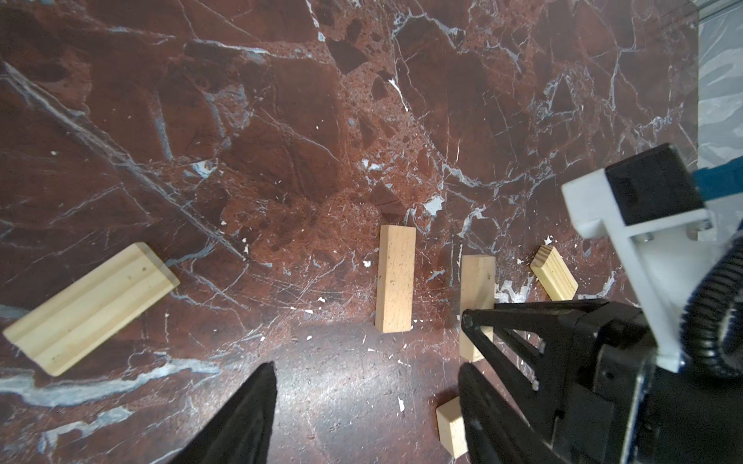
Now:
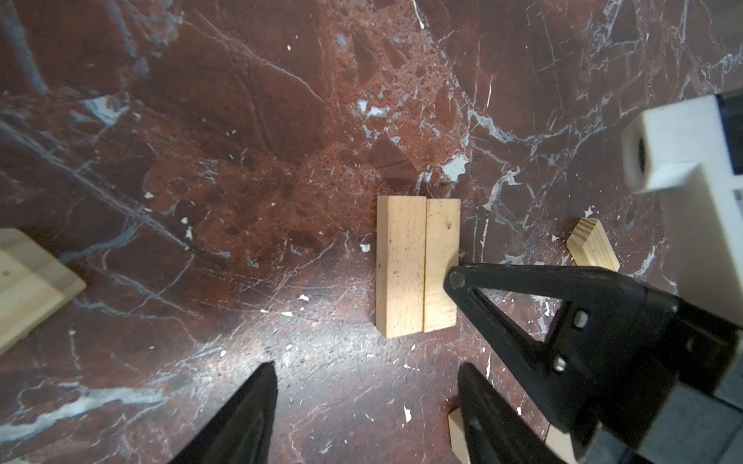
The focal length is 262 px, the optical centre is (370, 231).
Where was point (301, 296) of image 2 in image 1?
[319, 298]
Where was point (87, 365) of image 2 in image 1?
[173, 339]
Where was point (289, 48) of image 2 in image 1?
[317, 127]
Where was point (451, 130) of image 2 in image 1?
[429, 178]
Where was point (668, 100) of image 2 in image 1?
[608, 153]
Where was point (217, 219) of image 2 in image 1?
[265, 239]
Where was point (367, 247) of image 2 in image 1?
[368, 263]
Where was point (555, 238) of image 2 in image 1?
[520, 261]
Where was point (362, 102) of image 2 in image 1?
[365, 161]
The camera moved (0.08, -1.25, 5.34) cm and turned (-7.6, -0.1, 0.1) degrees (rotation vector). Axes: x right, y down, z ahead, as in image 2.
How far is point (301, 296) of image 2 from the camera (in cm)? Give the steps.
In image 1: (319, 298)
Lens distortion: small
Without the rotation = (319, 298) rotated by (7.6, 0.1, -0.1) degrees = (321, 262)
Shift in y = 262 - 296 = -34 px
Pixels from centre = 262 - 231 = 31 px
Depth = (focal length * move down - pixels from centre * move ahead) / shift = (262 * (-1.25) - 31 * 5.34) / (-34) = (-327.5 - 165.54) / (-34) = -493.04 / (-34) = 14.5 cm
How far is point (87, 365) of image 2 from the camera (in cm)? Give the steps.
In image 1: (173, 339)
Lens distortion: small, but non-square pixels can throw off triangulation
Estimated depth: about 10.7 cm
